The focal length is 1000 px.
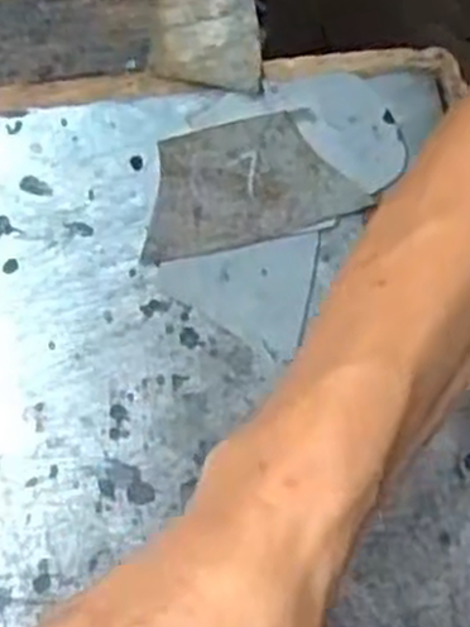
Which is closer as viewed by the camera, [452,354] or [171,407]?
[452,354]

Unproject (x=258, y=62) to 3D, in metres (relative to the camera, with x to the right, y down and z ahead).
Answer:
(0.013, -0.134, 0.528)

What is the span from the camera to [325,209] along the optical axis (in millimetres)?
502

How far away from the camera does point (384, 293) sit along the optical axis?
0.347 m

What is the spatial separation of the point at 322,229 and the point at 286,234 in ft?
0.060

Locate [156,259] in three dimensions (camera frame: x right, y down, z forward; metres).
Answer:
(-0.039, -0.026, 0.492)

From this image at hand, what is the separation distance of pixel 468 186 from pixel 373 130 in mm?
169

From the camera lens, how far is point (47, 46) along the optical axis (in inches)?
22.17

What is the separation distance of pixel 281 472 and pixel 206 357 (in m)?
0.172

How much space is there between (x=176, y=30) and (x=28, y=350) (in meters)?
0.209

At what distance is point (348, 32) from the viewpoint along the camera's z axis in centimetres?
167.1

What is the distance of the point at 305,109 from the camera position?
520 mm

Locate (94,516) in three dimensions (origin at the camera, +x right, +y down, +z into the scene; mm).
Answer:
(-62, 87, 451)

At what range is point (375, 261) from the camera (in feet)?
1.170

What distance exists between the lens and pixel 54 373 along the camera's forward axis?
470mm

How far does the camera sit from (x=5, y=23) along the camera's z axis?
0.564m

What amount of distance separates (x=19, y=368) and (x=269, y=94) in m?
0.191

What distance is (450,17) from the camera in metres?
1.666

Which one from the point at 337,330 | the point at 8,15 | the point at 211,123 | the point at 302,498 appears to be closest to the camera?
the point at 302,498

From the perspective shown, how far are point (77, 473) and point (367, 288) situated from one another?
176 mm

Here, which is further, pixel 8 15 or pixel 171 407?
pixel 8 15

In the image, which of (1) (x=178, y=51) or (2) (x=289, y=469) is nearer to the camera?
(2) (x=289, y=469)

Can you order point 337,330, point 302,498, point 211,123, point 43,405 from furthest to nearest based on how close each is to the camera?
point 211,123 > point 43,405 > point 337,330 > point 302,498
